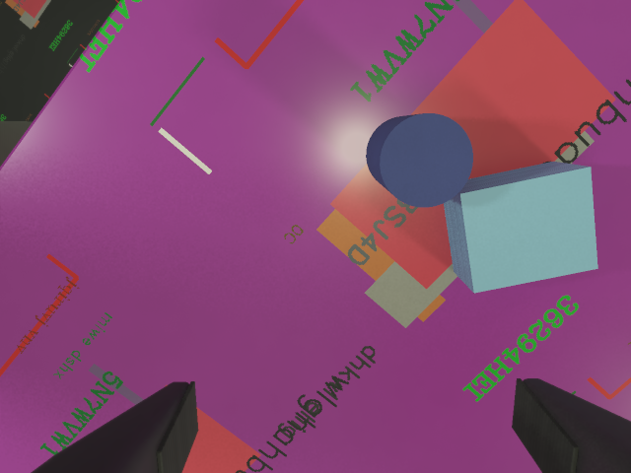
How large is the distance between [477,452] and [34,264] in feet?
0.952

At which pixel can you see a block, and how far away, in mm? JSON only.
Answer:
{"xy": [523, 226], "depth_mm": 219}

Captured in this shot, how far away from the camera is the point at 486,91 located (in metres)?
0.237

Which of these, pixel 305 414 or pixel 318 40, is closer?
pixel 318 40

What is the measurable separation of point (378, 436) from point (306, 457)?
0.157ft

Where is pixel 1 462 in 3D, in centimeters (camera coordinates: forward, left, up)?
(28.9, 19.9, -14.4)

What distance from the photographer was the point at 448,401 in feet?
0.917

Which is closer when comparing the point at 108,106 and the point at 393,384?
the point at 108,106

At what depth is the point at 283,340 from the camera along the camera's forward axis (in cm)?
27.0

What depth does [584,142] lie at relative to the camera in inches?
9.58

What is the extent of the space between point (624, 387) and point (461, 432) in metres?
0.102

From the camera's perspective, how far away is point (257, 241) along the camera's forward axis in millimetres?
256

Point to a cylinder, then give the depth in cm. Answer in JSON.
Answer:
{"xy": [420, 158], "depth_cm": 19.2}

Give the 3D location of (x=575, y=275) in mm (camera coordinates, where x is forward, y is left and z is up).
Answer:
(261, -149, -22)

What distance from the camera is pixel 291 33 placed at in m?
0.230

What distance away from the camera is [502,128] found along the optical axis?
242mm

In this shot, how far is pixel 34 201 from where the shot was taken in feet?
0.821

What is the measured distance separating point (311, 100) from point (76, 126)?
12.5 cm

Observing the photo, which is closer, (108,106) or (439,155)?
(439,155)
